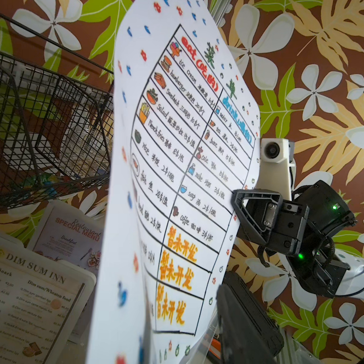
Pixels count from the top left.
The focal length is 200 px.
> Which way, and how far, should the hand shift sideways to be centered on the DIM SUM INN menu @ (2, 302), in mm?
241 mm left
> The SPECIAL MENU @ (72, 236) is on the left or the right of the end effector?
Left
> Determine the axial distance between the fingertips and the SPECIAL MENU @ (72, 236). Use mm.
227 mm
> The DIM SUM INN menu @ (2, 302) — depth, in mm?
268 mm
